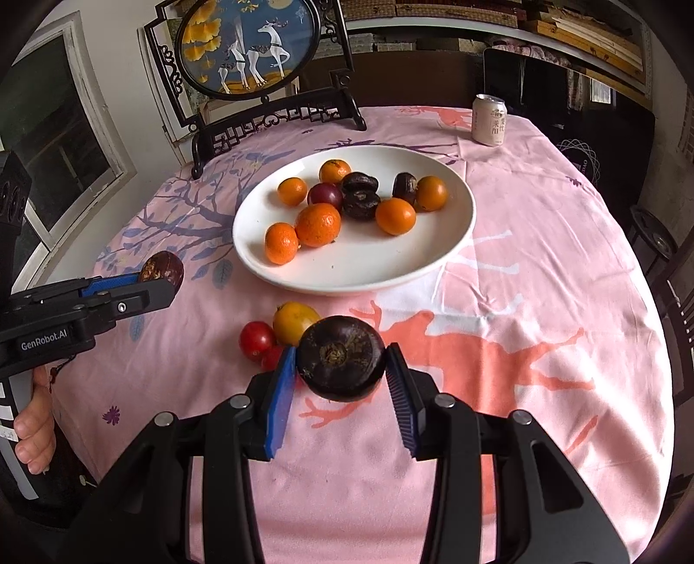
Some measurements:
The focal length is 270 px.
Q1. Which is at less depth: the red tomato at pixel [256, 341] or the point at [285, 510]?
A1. the point at [285, 510]

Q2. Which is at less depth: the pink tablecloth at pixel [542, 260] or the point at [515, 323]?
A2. the point at [515, 323]

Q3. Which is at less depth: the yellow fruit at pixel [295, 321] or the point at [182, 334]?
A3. the yellow fruit at pixel [295, 321]

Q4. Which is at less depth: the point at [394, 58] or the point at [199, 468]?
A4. the point at [199, 468]

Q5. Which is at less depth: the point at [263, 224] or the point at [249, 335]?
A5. the point at [249, 335]

